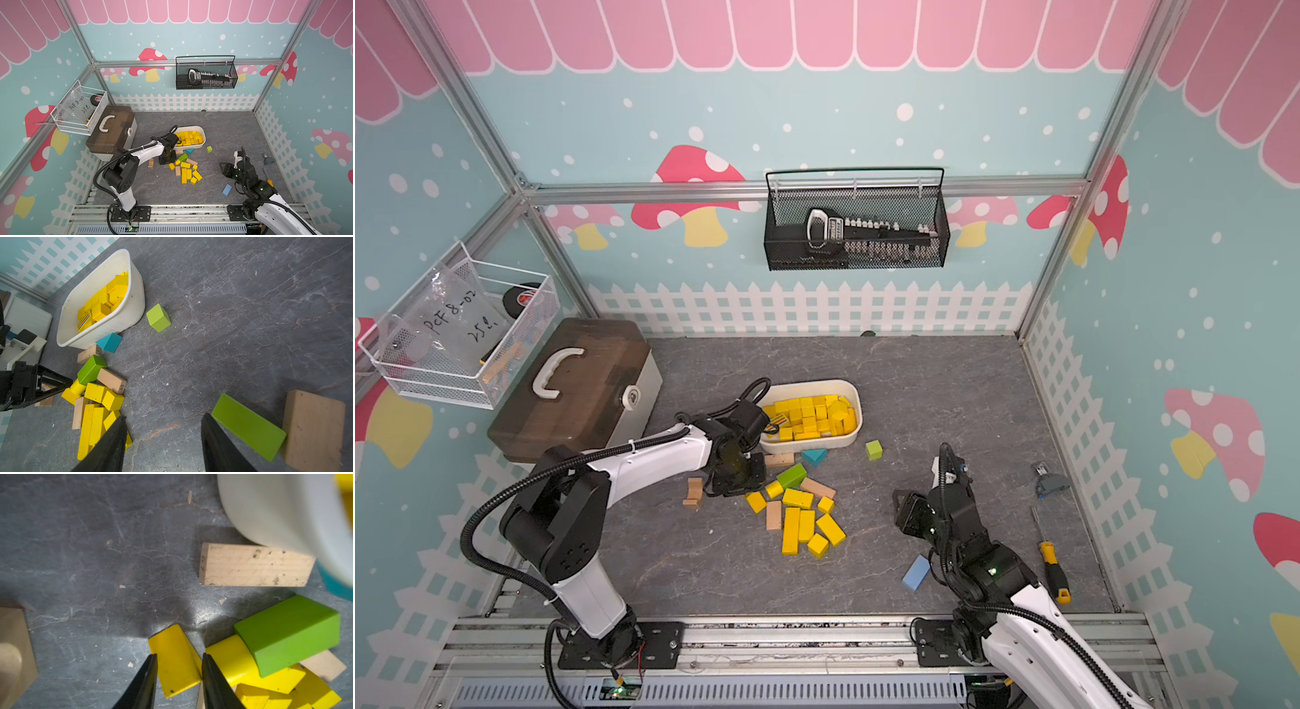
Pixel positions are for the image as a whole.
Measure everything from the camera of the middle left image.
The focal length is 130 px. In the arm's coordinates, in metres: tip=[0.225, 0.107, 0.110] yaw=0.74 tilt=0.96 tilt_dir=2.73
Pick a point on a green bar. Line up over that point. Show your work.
Green bar: at (248, 430)
Where the gripper would land: (201, 417)
Offset right in the image: about 0.052 m
Offset up in the image: about -0.007 m
Image right, in the arm's axes = (cos(yaw), sin(yaw)) = (cos(0.74), sin(0.74)) = (0.738, 0.674)
Image up, in the arm's axes = (-sin(yaw), cos(yaw)) = (-0.674, 0.738)
Move = offset right * image right + offset up * image up = 0.052 * (0.738, 0.674) + (-0.007) * (-0.674, 0.738) = (0.043, 0.030) m
Target = tip + move = (0.225, 0.107) + (0.043, 0.030) = (0.268, 0.137) m
Distance to move = sqrt(0.043^2 + 0.030^2) = 0.052 m
Already lined up (within 0.02 m)? 0.052 >= 0.02, so no
